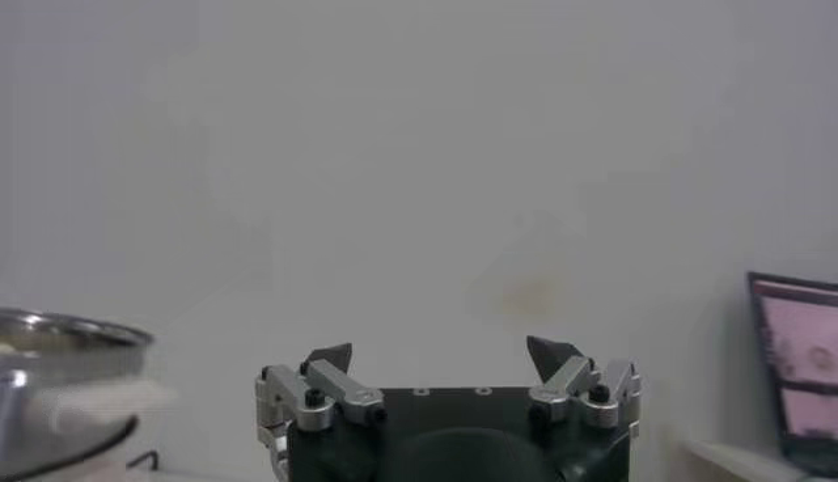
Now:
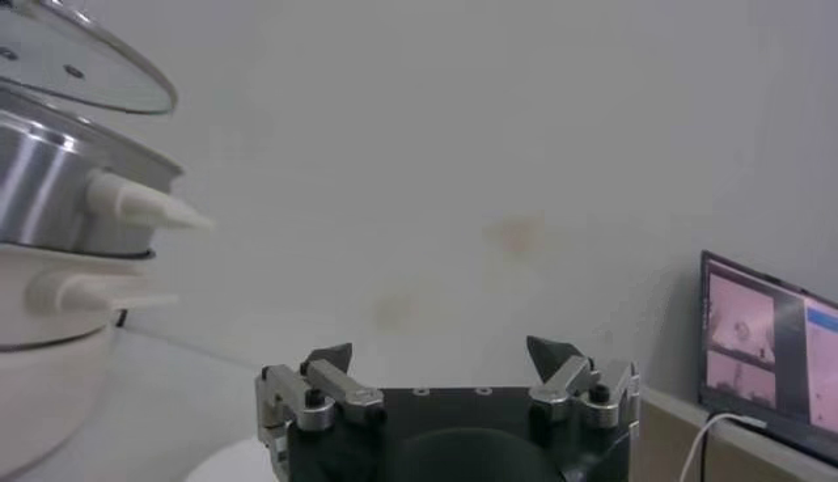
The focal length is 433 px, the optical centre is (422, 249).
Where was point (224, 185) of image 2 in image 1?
[234, 308]
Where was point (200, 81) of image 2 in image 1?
[200, 216]
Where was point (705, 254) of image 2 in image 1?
[751, 276]
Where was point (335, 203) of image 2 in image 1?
[342, 304]
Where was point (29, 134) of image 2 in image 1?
out of view
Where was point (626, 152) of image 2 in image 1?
[632, 185]
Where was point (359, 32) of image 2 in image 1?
[335, 134]
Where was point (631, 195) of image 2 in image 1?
[650, 229]
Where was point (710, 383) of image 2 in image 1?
[794, 430]
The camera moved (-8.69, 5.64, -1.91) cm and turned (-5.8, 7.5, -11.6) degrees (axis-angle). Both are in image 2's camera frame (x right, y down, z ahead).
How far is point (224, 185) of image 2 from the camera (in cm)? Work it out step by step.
Same point in image 1: (234, 308)
Lens distortion: small
Corrected for the turn = (234, 308) rotated by (5.8, -7.5, 11.6) degrees = (159, 219)
Parallax in x = 159 - 224 = -65 px
Pixels from centre = 159 - 422 = -263 px
Depth = (focal length * move right - pixels from centre * move ahead) / parallax = (433 * (-8.69) - (-263) * (-1.91)) / (-65) = (-3762.77 - 502.33) / (-65) = -4265.1 / (-65) = 65.6 cm
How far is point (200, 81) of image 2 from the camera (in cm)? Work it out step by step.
Same point in image 1: (200, 216)
Lens distortion: small
Corrected for the turn = (200, 216) rotated by (5.8, -7.5, 11.6) degrees = (135, 112)
Parallax in x = 135 - 200 = -65 px
Pixels from centre = 135 - 422 = -287 px
Depth = (focal length * move right - pixels from centre * move ahead) / parallax = (433 * (-8.69) - (-287) * (-1.91)) / (-65) = (-3762.77 - 548.17) / (-65) = -4310.94 / (-65) = 66.3 cm
